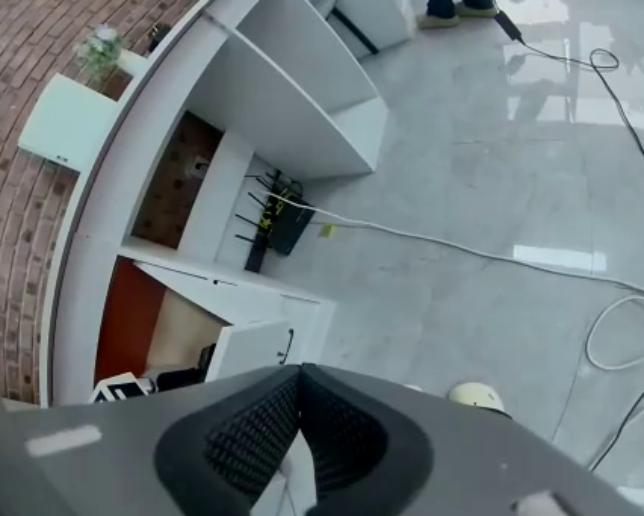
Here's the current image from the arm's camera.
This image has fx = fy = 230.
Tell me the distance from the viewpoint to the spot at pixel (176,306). 41.8 cm.
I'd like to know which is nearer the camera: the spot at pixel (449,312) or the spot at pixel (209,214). The spot at pixel (449,312).
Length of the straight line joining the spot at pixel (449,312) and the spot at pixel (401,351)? 17.0 cm.
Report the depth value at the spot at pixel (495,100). 58.7 cm.
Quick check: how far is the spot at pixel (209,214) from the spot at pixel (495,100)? 109.6 cm.
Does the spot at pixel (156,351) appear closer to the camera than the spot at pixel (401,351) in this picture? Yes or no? Yes.
